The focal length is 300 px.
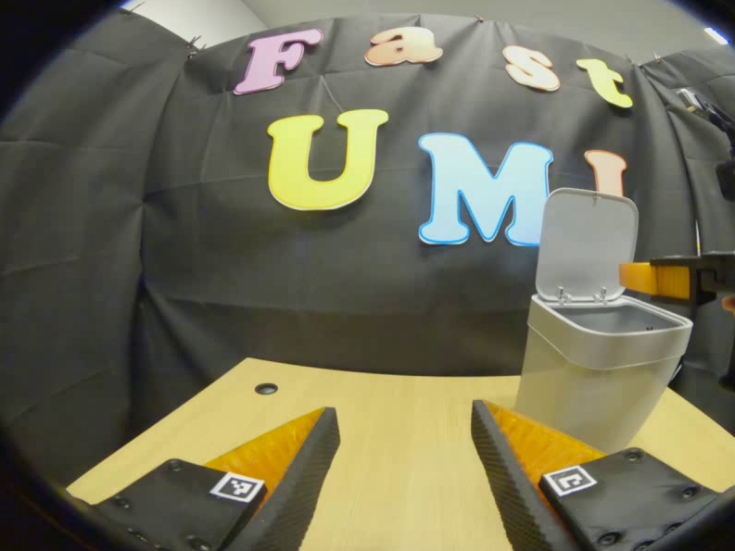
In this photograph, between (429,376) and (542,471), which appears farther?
(429,376)

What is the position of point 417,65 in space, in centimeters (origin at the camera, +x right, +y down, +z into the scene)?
(11.6, -66.6, 61.9)

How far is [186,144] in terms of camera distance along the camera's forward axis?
0.778 meters

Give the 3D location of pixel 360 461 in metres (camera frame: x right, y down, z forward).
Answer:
(-0.023, 0.364, 0.419)

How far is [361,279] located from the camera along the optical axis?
732mm

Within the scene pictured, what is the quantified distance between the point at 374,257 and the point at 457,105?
0.505 metres

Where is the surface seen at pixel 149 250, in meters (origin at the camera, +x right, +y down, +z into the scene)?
(-0.798, -0.107, 0.864)

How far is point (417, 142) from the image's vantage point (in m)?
0.657

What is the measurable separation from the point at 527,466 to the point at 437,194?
0.674 meters

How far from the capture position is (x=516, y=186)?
62.6 cm

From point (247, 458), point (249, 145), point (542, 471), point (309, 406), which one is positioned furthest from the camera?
point (249, 145)

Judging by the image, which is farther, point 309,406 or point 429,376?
point 429,376

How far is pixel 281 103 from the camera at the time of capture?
0.703 m

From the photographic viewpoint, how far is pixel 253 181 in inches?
29.48

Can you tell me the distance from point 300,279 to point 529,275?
583mm

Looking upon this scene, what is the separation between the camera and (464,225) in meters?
0.666

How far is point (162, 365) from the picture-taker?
901mm

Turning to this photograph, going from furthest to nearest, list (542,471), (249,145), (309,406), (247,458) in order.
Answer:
(249,145) > (309,406) > (247,458) > (542,471)

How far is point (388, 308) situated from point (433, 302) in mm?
112

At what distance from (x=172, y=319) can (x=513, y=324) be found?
1089 millimetres

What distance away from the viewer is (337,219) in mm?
721

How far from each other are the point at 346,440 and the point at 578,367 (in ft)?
1.406

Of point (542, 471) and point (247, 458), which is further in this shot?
point (247, 458)
